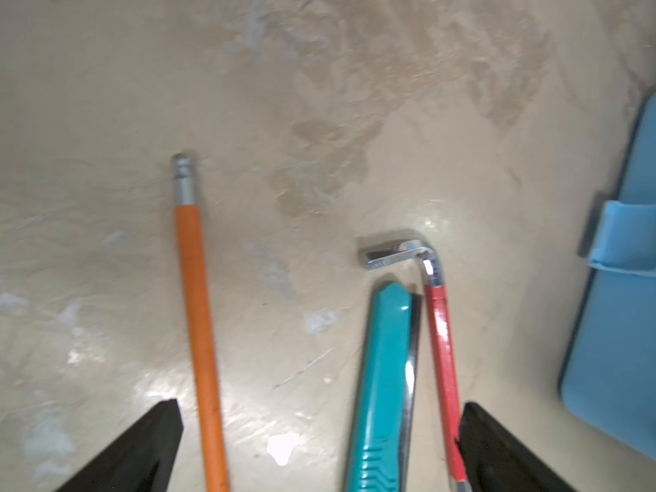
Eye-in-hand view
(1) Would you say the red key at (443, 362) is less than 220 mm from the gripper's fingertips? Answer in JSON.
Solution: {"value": true}
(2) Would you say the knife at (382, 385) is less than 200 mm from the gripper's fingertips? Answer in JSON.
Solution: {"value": true}
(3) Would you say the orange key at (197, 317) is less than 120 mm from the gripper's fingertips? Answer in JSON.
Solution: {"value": true}
